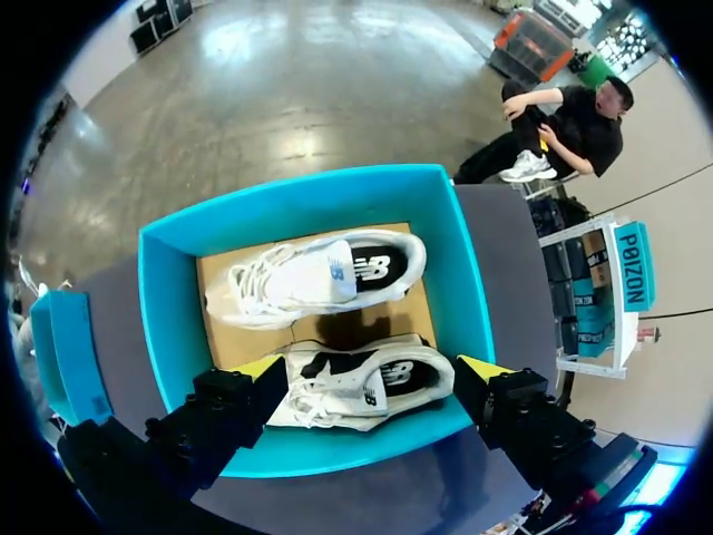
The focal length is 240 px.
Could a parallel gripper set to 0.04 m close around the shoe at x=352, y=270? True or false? false
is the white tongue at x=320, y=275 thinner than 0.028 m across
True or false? false
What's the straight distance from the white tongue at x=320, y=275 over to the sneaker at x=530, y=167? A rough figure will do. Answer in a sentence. A straight line from the white tongue at x=320, y=275 to the sneaker at x=530, y=167 would be 1.03 m long.
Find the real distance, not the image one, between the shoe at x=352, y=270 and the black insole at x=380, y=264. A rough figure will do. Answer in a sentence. The vector from the shoe at x=352, y=270 to the black insole at x=380, y=264 has a length of 0.07 m.
